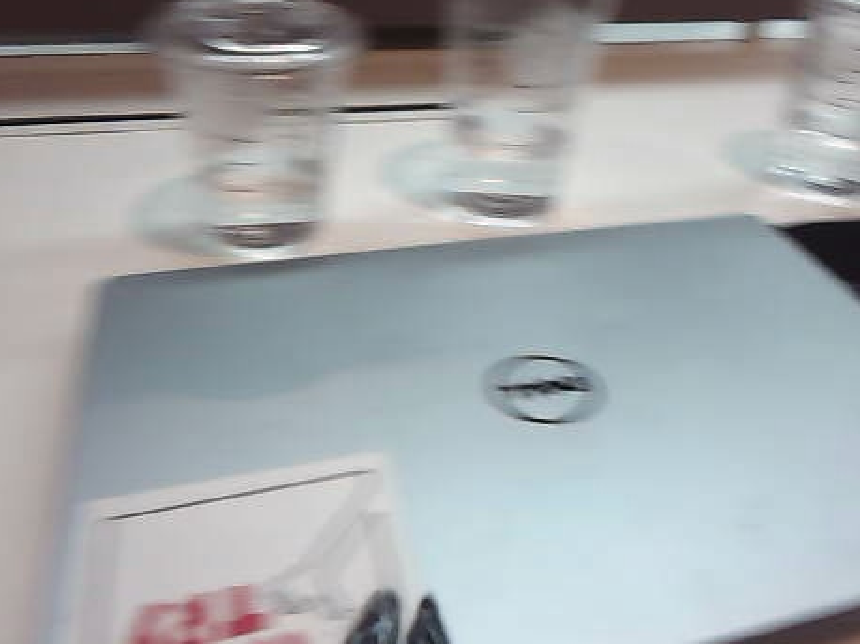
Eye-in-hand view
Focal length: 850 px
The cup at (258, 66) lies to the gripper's left.
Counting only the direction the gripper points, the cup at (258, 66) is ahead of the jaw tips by 296 mm.
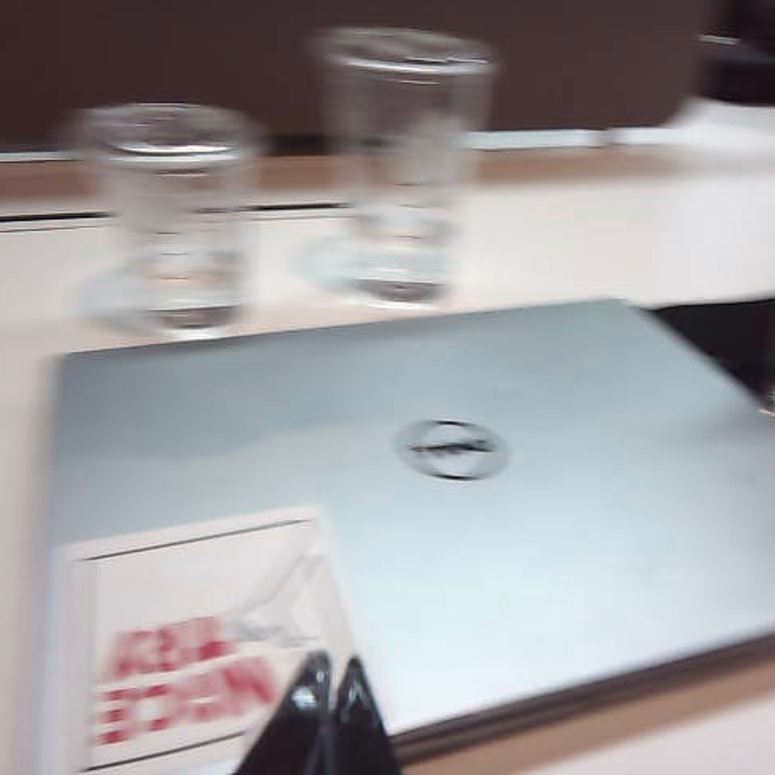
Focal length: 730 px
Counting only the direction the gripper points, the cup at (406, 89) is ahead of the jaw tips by 346 mm.
